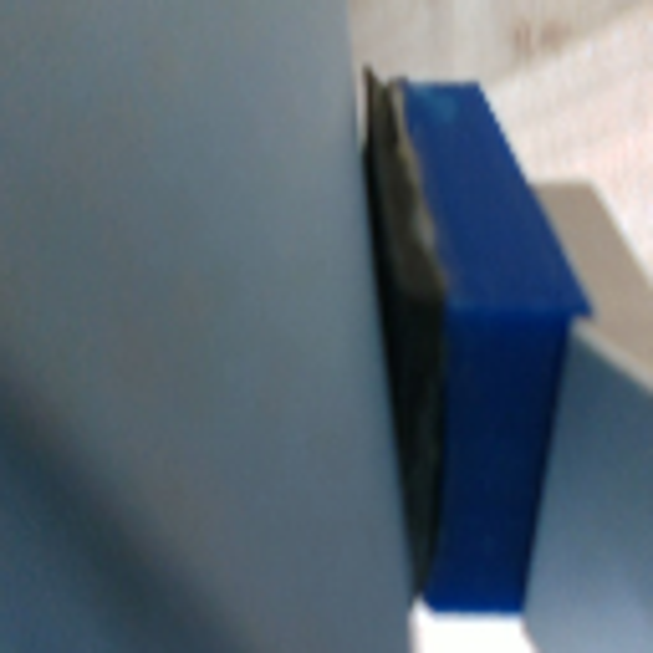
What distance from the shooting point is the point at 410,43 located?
8.78 inches

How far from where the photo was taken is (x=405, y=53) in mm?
224

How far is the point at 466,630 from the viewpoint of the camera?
18.8cm

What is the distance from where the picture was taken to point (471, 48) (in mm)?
216

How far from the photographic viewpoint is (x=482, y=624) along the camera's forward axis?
18.8 cm
